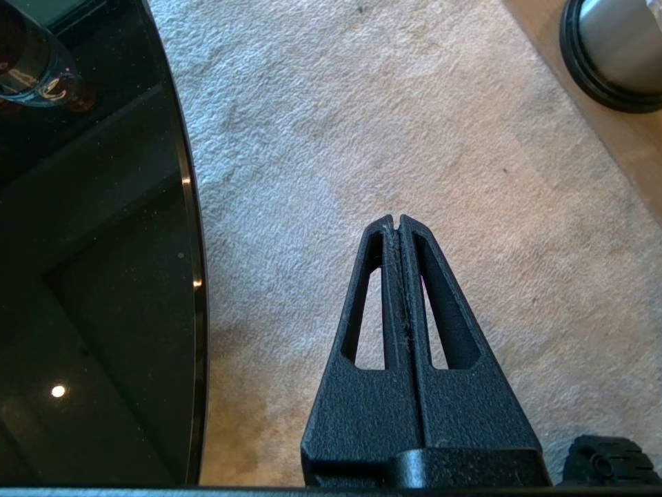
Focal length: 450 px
[request] Between the spot at [77, 211] and the spot at [625, 384], how much farther out is the latter, in centimeters? Digits only.
[reply] 41.6
[request] Measured from the camera, is the spot at [374, 344] farther than the spot at [112, 172]?
[reply] yes
[request] Depth estimate for the spot at [618, 452], please. (Unit: centimeters) Digits only.
[reply] 53.4
[request] Estimate depth: the spot at [546, 235]. (Unit: centimeters) Digits only.
[reply] 64.3
